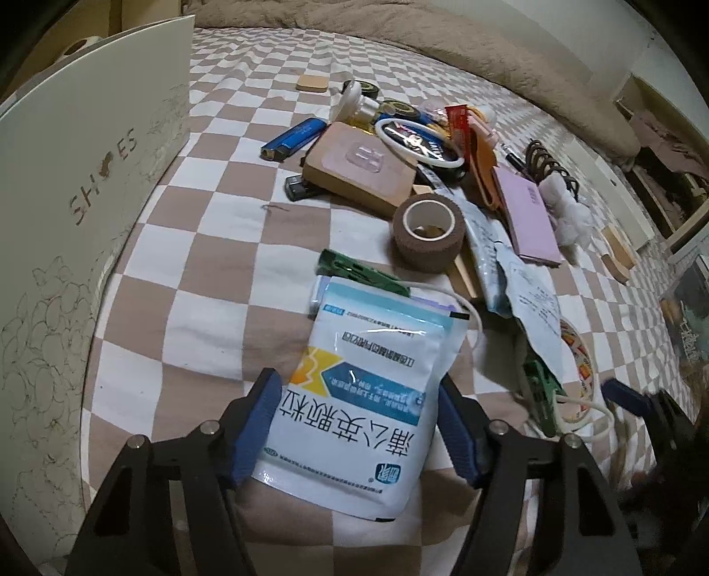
> Along the viewing direction, how far away is the surface at (x=516, y=194) (centimetres)?
20.5
> distance from camera to the surface at (x=290, y=224) (centimetres)?
15.4
> Distance of the surface at (x=516, y=194) relative to the surface at (x=305, y=365) (centimetres)?
23.4
> Of the surface at (x=553, y=148) and the surface at (x=518, y=347), which has the smaller depth?
surface at (x=518, y=347)
> depth of the surface at (x=305, y=365)
Give it in centimetres.
10.7
> In three-dimensional space, how far apart are the surface at (x=290, y=224) and the surface at (x=167, y=178) (centimetres)?
10.8
> From where this photo was taken, how far away is the surface at (x=473, y=269) (centimetres)?
15.6
